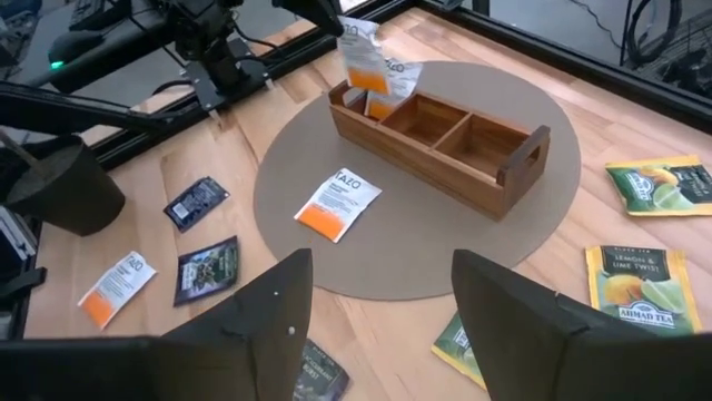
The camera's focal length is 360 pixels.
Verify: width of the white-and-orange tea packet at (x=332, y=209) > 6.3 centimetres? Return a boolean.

true

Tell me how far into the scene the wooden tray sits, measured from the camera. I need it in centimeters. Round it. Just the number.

39

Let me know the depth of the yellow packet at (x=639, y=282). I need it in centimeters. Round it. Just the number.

28

